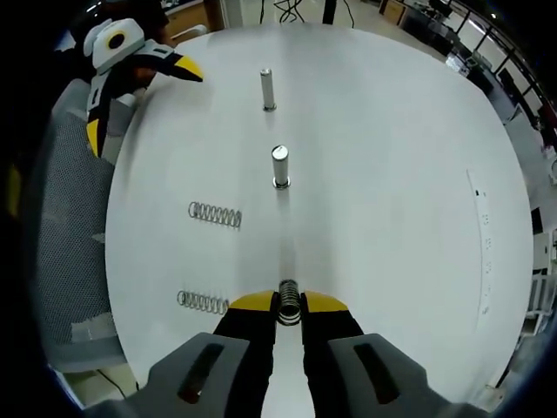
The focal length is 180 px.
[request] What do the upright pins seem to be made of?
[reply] Shiny metal
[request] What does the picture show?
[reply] A gripper with yellow-tipped fingers holds a coil spring over a white table with two more springs and two upright metal pins, while another similar gripper is at the upper left.
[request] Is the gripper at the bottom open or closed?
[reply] Closed on a spring
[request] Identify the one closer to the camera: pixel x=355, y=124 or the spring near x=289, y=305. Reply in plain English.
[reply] Closer: the spring near x=289, y=305
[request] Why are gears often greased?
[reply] Grease reduces friction and wear between the teeth.
